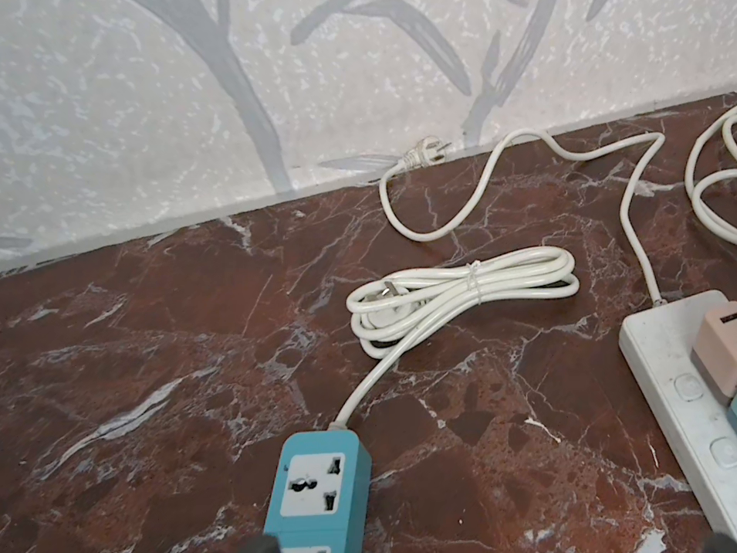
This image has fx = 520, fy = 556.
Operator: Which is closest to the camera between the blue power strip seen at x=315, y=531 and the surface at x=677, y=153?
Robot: the blue power strip seen at x=315, y=531
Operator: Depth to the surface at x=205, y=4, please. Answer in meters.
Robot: 0.461 m
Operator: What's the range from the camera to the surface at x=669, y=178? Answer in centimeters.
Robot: 43.9 cm
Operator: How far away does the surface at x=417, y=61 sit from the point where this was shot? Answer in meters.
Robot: 0.500 m
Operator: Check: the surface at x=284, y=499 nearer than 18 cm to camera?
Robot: no
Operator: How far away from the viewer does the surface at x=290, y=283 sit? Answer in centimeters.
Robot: 47.7 cm
